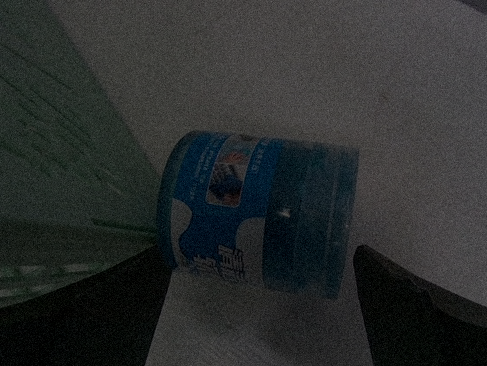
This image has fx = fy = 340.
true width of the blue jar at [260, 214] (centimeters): 6.8
